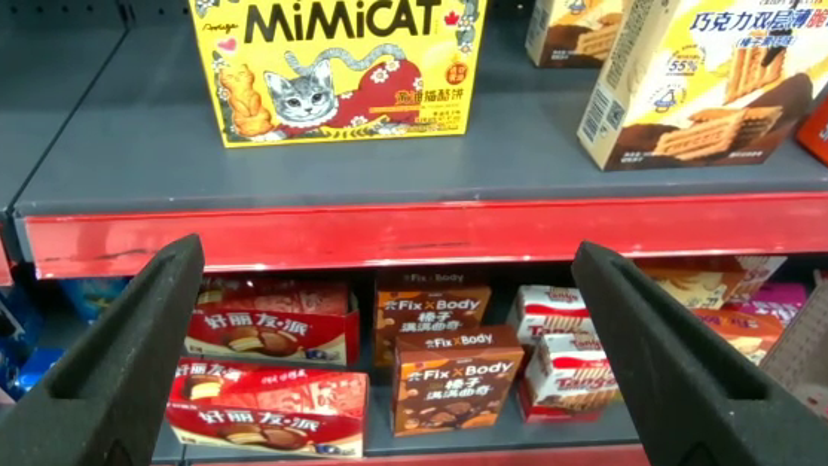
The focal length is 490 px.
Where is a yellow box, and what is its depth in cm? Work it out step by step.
Position in the image: (336, 67)
Endpoints: (205, 74), (474, 74)
Size in pixels = 474 − 205 = 269 px
True size ≈ 18.4 cm
Depth = focal length × true size ÷ size in pixels = 490 × 18.4 ÷ 269 = 33.5 cm
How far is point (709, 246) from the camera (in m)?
0.355
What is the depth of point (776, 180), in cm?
34.4
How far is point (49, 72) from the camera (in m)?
0.434
